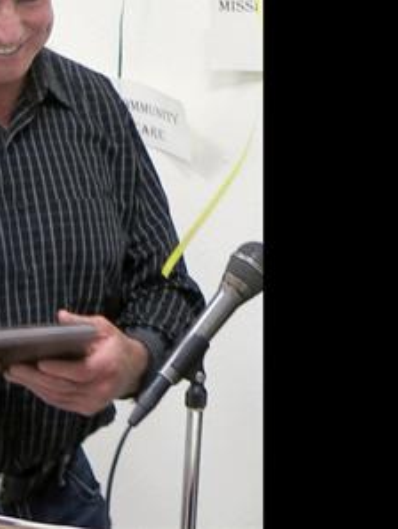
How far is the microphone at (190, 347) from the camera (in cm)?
281.7
